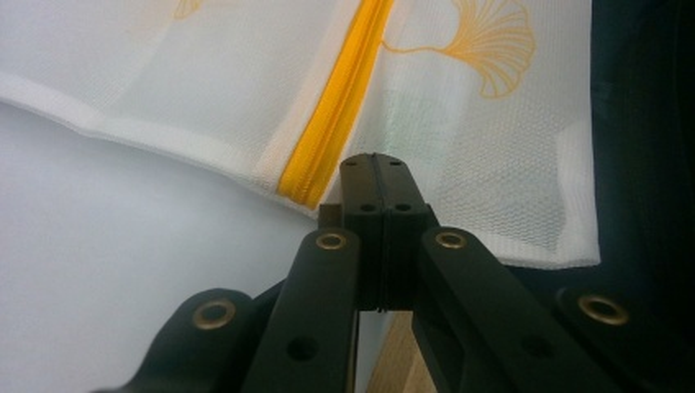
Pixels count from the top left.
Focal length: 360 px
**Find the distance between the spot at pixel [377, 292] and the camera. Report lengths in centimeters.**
around 8.4 cm

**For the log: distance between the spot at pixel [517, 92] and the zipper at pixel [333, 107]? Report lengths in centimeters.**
around 6.4 cm

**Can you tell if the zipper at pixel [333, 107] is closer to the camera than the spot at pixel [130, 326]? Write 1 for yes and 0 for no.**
0

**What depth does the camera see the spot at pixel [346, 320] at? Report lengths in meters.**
around 0.055 m

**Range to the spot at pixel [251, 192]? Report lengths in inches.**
around 4.5 in

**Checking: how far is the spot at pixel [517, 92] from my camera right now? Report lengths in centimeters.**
around 12.2 cm

